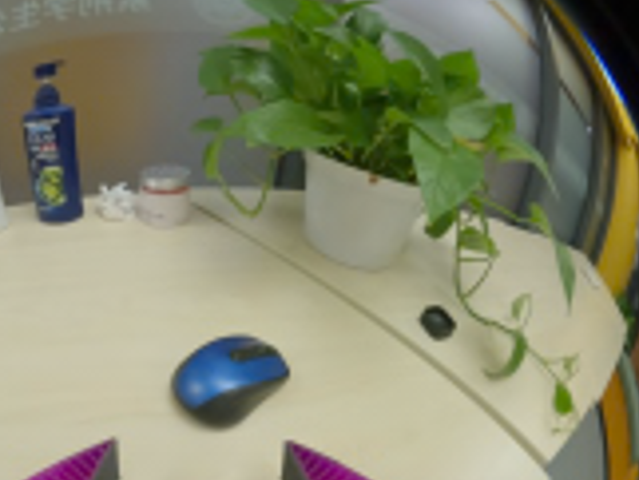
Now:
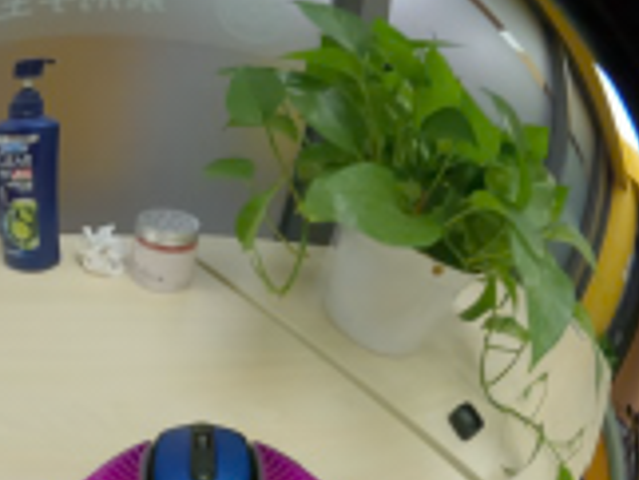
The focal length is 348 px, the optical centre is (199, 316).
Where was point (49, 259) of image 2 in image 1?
[74, 213]
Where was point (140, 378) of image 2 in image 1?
[143, 282]
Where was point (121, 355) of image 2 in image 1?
[129, 269]
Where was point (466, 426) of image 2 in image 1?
[437, 327]
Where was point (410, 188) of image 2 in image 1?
[336, 117]
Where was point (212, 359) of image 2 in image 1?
[200, 269]
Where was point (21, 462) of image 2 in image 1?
[50, 339]
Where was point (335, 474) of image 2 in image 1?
[297, 346]
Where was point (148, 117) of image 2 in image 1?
[149, 97]
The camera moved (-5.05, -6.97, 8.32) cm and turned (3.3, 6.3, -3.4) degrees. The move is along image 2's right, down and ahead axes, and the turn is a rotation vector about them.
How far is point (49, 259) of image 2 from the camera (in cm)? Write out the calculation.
Match in image 1: (74, 213)
Lens distortion: too large to triangulate
Depth by eye ≈ 36.9 cm
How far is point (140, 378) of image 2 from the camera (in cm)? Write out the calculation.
Match in image 1: (143, 282)
Lens distortion: small
With the camera's turn undone = (143, 282) rotated by (-3.3, -6.3, 3.4) degrees = (105, 297)
Shift in y = 297 - 378 = -81 px
Pixels from centre = 297 - 316 = -19 px
Depth = (focal length · move down - pixels from centre · move ahead) / shift = (348 · (-6.97) - (-19) · 8.32) / (-81) = (-2425.56 - (-158.08)) / (-81) = -2267.48 / (-81) = 28.0 cm
